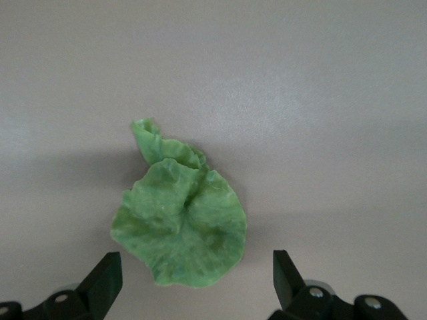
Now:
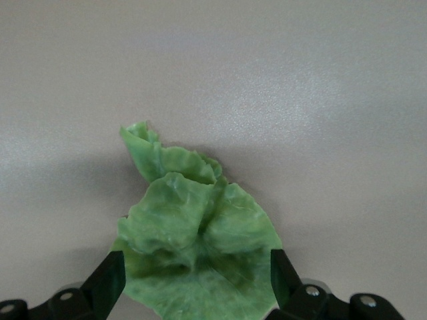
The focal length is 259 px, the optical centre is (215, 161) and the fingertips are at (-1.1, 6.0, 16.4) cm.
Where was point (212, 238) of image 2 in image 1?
[194, 210]
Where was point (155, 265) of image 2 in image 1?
[150, 227]
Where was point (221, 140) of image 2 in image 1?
[206, 137]
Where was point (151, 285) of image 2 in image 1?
[145, 242]
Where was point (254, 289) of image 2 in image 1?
[223, 249]
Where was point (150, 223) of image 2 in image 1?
[148, 195]
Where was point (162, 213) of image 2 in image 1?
[158, 187]
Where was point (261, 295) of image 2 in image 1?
[228, 254]
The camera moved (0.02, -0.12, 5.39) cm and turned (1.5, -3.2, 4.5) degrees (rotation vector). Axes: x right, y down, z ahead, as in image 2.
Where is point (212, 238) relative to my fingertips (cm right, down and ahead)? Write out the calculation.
Same point in image 1: (194, 210)
Lens distortion: small
Corrected for the turn = (194, 210) rotated by (-1.5, 3.2, -4.5) degrees = (213, 218)
Parallax in y = 218 − 238 = -20 px
Pixels from centre = 218 − 161 = 57 px
Depth = (focal length × move down − pixels from centre × move ahead) ÷ parallax = (259 × (-0.12) − 57 × 5.39) ÷ (-20) = (-31.08 − 307.23) ÷ (-20) = -338.31 ÷ (-20) = 16.9 cm
Right of the camera = (x − centre x) × depth ÷ focal length = (212 − 215) × 16.9 ÷ 259 = -0.2 cm
Down from the camera = (y − centre y) × depth ÷ focal length = (238 − 161) × 16.9 ÷ 259 = 5.0 cm
From the fingertips = (right, down, depth) − fingertips = (-0.2, 5.0, 16.9) − (-1.1, 6.0, 16.4) = (0.9, -1.0, 0.5) cm
Is that point where the fingertips would close? maybe
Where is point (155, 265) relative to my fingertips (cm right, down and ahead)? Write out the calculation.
Same point in image 1: (150, 227)
Lens distortion: small
Corrected for the turn = (150, 227) rotated by (-1.5, 3.2, -4.5) degrees = (170, 238)
Parallax in y = 238 − 265 = -27 px
Pixels from centre = 238 − 161 = 77 px
Depth = (focal length × move down − pixels from centre × move ahead) ÷ parallax = (259 × (-0.12) − 77 × 5.39) ÷ (-27) = (-31.08 − 415.03) ÷ (-27) = -446.11 ÷ (-27) = 16.5 cm
Right of the camera = (x − centre x) × depth ÷ focal length = (155 − 215) × 16.5 ÷ 259 = -3.8 cm
Down from the camera = (y − centre y) × depth ÷ focal length = (265 − 161) × 16.5 ÷ 259 = 6.6 cm
From the fingertips = (right, down, depth) − fingertips = (-3.8, 6.6, 16.5) − (-1.1, 6.0, 16.4) = (-2.7, 0.6, 0.1) cm
Is that point where the fingertips would close? maybe
